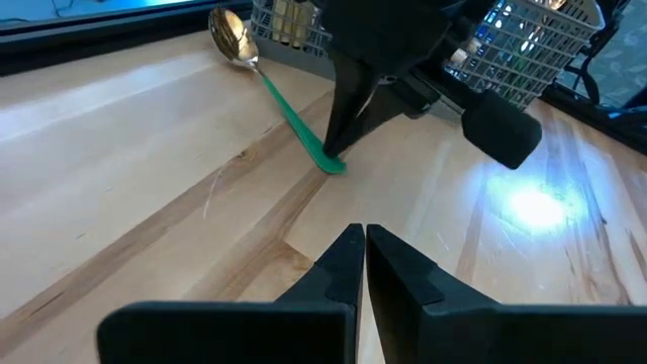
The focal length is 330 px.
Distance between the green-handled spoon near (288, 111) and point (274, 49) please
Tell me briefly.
I get 0.09 meters.
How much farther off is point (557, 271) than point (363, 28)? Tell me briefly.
It's 0.12 meters farther away.
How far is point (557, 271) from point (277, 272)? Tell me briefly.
About 0.22 meters, straight-line.
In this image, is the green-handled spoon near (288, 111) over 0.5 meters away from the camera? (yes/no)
No.
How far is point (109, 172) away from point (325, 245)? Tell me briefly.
0.13 meters
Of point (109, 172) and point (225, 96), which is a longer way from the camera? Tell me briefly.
I think point (225, 96).
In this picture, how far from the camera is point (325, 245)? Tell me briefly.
0.20 meters from the camera.
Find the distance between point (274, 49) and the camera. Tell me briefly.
Close to 0.33 meters.
